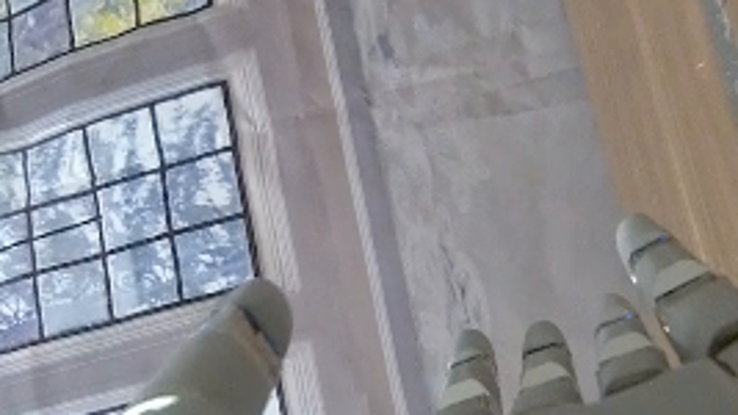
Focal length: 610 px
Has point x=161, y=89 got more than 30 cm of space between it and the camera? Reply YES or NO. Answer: YES
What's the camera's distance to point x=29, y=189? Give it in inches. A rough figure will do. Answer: Close to 23 in.
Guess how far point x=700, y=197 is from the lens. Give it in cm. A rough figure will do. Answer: Around 29 cm.
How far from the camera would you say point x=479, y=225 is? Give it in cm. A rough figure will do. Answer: Looks like 50 cm.
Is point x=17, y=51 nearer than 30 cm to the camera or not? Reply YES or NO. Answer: NO
